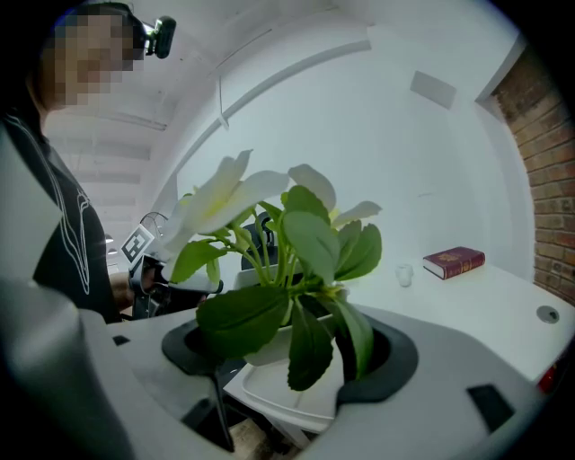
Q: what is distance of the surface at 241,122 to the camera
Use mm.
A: 812
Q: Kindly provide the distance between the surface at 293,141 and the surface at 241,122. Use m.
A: 0.507
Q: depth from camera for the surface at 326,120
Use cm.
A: 57.6
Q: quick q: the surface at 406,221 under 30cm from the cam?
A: No.
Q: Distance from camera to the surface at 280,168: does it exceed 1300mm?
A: No.
